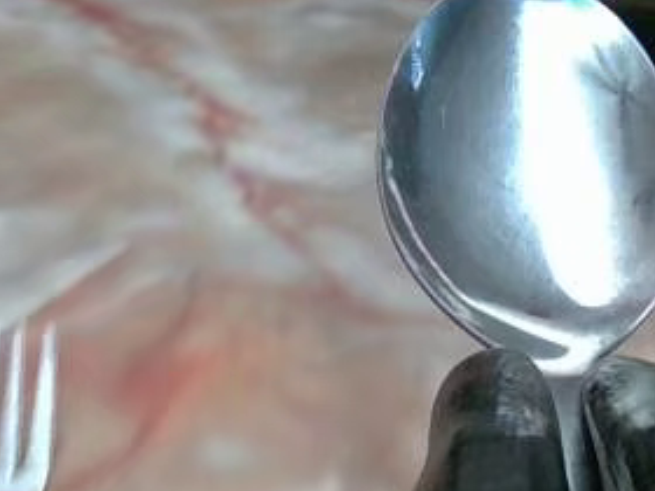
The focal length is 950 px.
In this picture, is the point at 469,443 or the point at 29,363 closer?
the point at 469,443

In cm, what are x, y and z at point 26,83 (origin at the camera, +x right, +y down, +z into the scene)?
(-11.6, -6.2, 39.4)

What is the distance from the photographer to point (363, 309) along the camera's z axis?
275mm

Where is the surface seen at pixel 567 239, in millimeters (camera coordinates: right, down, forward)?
(32, -1, 122)

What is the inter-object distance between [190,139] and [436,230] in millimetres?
252

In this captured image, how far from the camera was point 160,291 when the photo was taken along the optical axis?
0.276 m

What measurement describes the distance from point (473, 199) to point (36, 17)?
37.5cm

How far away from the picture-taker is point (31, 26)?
17.53 inches

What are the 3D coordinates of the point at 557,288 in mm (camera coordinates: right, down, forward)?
(30, 6, 120)

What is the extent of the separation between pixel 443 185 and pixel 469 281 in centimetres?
1.3

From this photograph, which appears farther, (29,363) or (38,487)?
(29,363)

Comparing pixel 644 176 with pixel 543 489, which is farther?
pixel 644 176

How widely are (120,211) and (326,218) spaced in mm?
66

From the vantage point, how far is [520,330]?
118mm

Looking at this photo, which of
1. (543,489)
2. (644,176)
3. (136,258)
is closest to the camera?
(543,489)

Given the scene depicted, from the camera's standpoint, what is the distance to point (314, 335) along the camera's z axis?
0.862 feet

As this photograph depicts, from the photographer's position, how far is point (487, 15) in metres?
0.129

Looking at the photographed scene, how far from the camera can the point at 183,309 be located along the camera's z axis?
0.269 meters

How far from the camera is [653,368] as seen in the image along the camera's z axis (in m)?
0.088

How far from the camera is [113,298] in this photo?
0.272 meters

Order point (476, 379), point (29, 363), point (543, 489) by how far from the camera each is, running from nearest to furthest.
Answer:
1. point (543, 489)
2. point (476, 379)
3. point (29, 363)
